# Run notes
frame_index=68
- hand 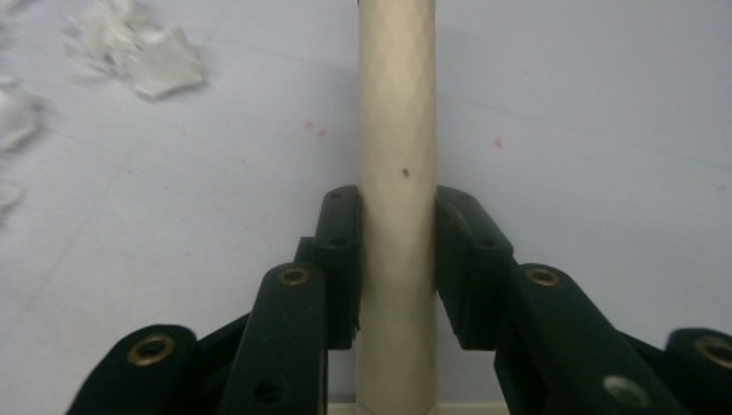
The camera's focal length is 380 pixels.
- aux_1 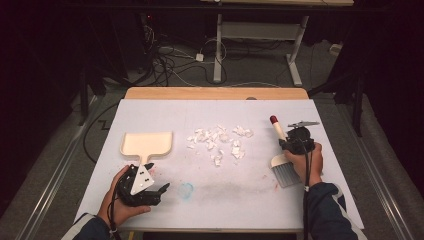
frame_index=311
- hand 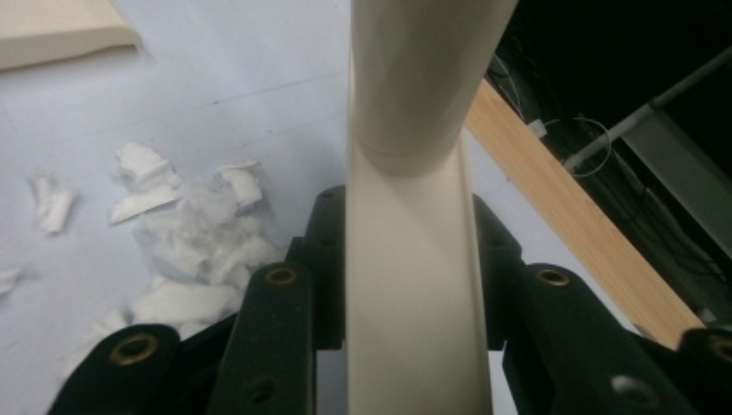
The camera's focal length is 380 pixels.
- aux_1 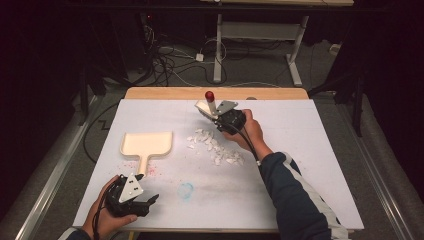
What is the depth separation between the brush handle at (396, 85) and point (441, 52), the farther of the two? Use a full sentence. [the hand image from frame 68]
Point (441, 52) sits deeper in the scene than the brush handle at (396, 85), by 78 mm.
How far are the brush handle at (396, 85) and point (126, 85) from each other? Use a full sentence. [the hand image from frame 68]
Between the brush handle at (396, 85) and point (126, 85), the distance is 129 mm.
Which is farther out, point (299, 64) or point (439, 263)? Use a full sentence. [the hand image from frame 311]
In terms of distance to the camera, between point (299, 64) and point (439, 263) the larger belongs to point (299, 64).
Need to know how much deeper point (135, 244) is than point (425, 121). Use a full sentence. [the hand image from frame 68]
Measured from the camera, point (135, 244) sits behind point (425, 121) by 37 mm.
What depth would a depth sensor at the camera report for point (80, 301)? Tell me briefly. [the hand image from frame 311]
The range from the camera to point (80, 301) is 135 mm.
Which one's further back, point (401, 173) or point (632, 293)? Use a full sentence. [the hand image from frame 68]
Comparing point (632, 293) and point (401, 173), the more distant object is point (632, 293).
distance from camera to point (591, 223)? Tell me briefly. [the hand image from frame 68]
From the lens, point (591, 223) is about 137 mm away.
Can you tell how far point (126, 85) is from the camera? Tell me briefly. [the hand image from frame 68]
The depth of point (126, 85) is 157 mm.
